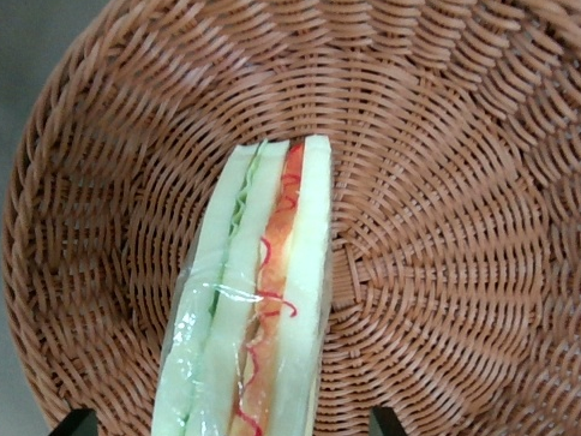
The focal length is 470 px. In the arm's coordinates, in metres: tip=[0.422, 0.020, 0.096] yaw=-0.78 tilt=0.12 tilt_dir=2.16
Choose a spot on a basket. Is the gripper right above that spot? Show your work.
Basket: pixel (499, 131)
Where the gripper would land: (259, 413)
Gap right in the picture ≈ 0.101 m
Gap up in the picture ≈ 0.104 m
Picture right, in the arm's axes = (cos(yaw), sin(yaw)) = (cos(-0.78), sin(-0.78)) = (0.711, -0.703)
Picture up, in the arm's axes = (-sin(yaw), cos(yaw)) = (0.703, 0.711)
Move = gap right * picture right + gap up * picture up = 0.101 * (0.711, -0.703) + 0.104 * (0.703, 0.711) = (0.145, 0.003) m
Goal = tip + move = (0.422, 0.020) + (0.145, 0.003) = (0.567, 0.023) m
Length of the move = sqrt(0.145^2 + 0.003^2) = 0.145 m
Lined up (within 0.02 m)? 0.145 >= 0.02, so no
